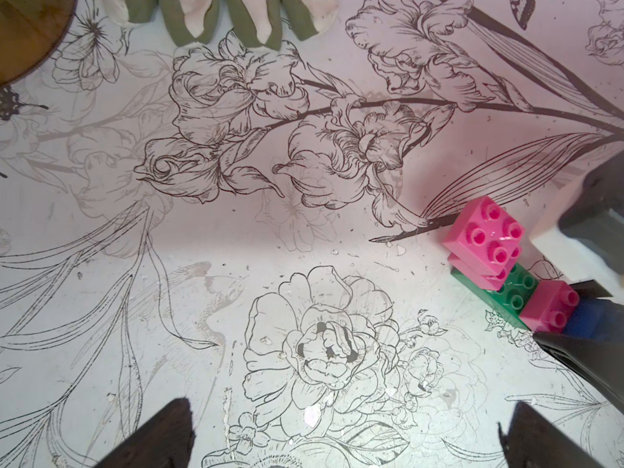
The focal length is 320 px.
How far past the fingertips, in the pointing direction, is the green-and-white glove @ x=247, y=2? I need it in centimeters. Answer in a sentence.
Along where the gripper points, the separation between its tips and the green-and-white glove @ x=247, y=2 is 18.7 centimetres.
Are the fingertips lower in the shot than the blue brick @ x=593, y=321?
Yes.
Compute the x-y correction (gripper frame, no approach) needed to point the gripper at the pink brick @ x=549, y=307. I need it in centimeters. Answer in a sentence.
It's 12.5 centimetres right and 3.9 centimetres down in the gripper's frame.
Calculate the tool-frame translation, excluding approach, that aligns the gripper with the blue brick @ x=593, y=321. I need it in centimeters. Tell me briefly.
Go 13.9 centimetres right and 3.5 centimetres down.
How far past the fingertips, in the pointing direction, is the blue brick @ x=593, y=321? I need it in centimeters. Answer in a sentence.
Along where the gripper points, the separation between its tips and the blue brick @ x=593, y=321 is 8.1 centimetres.
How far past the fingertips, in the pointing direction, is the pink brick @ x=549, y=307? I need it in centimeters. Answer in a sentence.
Along where the gripper points, the separation between its tips and the pink brick @ x=549, y=307 is 9.9 centimetres.
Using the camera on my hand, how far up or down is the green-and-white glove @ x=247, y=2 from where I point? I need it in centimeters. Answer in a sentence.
In the wrist view, the vertical jog that puts the tool tip in line with the green-and-white glove @ x=247, y=2 is 12.2 centimetres up.
